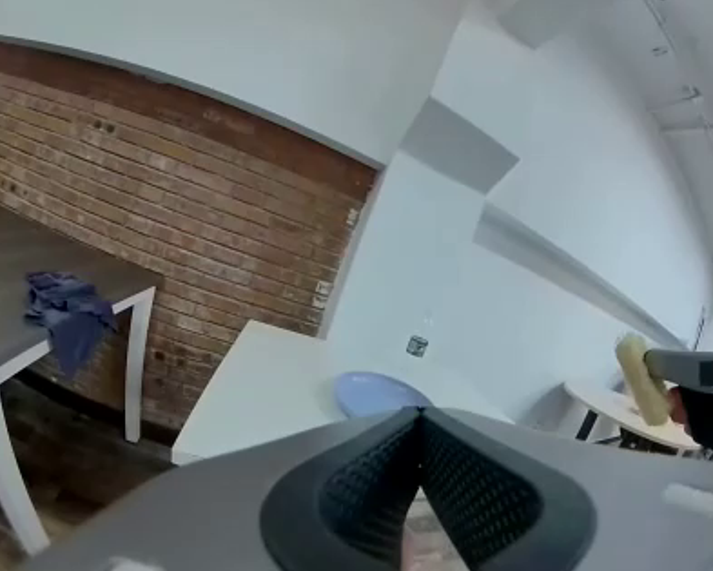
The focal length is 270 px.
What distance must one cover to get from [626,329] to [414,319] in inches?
92.18

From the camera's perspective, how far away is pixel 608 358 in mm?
1722

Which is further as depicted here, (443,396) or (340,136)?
(340,136)

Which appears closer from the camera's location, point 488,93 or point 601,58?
point 488,93

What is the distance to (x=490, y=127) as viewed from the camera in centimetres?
78.0

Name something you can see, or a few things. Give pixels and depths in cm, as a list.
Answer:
- plate (378, 394): 67.8 cm

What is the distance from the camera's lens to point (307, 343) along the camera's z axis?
0.89 meters

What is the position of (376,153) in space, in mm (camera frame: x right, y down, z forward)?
(59, -479, 933)

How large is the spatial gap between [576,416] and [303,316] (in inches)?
93.28

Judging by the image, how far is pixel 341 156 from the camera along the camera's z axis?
3.432 ft

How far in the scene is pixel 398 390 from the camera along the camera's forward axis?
0.70 metres

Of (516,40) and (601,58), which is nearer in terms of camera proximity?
(516,40)

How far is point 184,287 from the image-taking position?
3.353 feet

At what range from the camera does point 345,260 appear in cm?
104.4

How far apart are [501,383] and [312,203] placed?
56.54 inches

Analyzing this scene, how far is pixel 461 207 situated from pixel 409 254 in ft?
0.94

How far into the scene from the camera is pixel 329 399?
1.967 feet

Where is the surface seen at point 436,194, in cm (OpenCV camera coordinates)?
(28.5, -33.8, 94.6)
